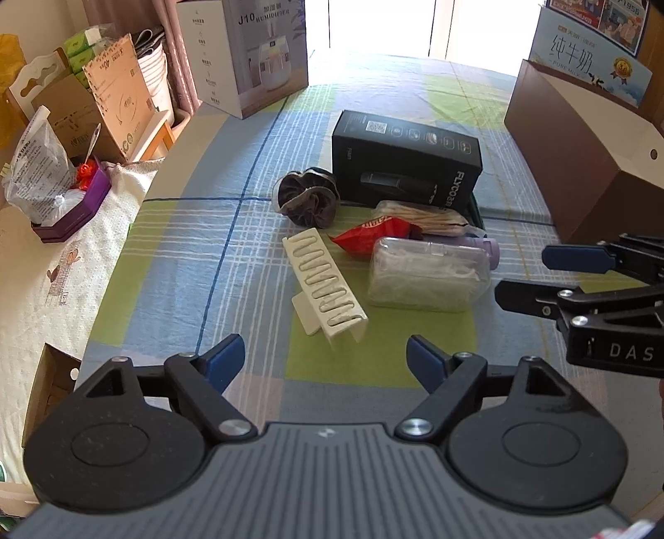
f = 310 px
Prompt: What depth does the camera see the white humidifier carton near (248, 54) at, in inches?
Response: 12.5 inches

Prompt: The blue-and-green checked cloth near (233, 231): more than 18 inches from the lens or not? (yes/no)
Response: No

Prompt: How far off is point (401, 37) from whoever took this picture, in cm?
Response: 128.2 centimeters

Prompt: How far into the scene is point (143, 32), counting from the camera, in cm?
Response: 84.8 centimeters

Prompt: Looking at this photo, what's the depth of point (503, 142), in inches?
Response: 14.3 inches

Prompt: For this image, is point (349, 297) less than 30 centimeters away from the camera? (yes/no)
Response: Yes

